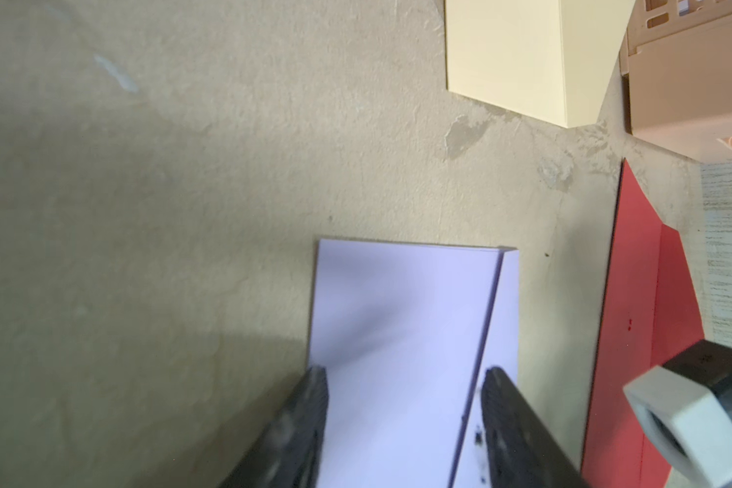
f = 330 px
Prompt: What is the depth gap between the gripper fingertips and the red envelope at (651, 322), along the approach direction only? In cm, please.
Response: 13.1 centimeters

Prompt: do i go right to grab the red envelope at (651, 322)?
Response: yes

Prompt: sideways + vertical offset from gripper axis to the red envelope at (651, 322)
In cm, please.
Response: right 19.6 centimeters, then down 11.6 centimeters

